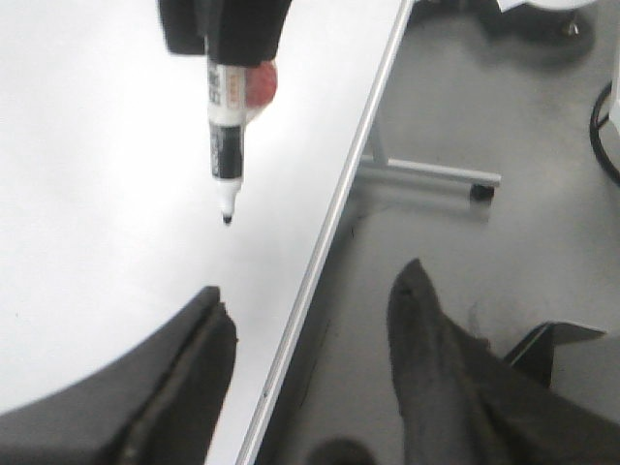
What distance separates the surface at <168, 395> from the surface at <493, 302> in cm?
118.8 centimetres
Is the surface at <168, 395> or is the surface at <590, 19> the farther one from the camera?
The surface at <590, 19>
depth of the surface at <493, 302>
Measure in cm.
115.3 centimetres
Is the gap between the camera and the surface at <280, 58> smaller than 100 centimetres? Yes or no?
Yes
